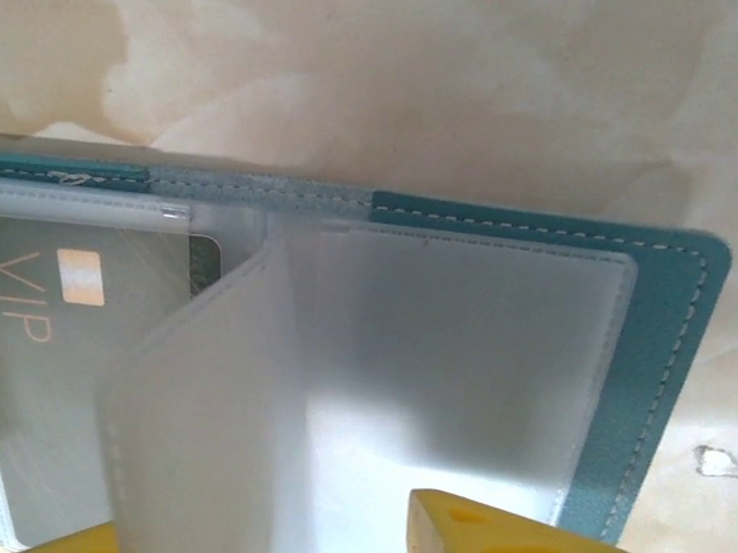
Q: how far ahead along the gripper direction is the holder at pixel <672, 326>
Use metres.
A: 0.020 m
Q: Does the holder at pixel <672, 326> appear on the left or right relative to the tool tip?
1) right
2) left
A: 1) right
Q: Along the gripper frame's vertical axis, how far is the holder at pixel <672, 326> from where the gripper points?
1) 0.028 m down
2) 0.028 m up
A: 2) 0.028 m up
